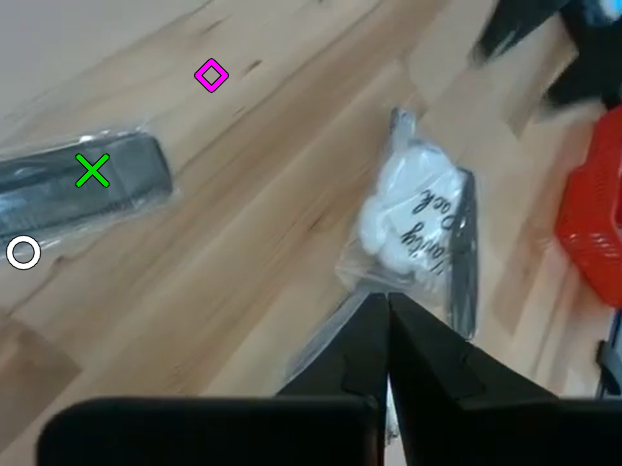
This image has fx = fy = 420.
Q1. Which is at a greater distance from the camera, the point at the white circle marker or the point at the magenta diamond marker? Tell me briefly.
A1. Probably the point at the magenta diamond marker.

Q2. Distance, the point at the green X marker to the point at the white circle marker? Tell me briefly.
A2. Best guess: 4.0 centimetres.

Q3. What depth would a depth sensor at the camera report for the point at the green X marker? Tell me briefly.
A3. Estimated at 18.1 centimetres.

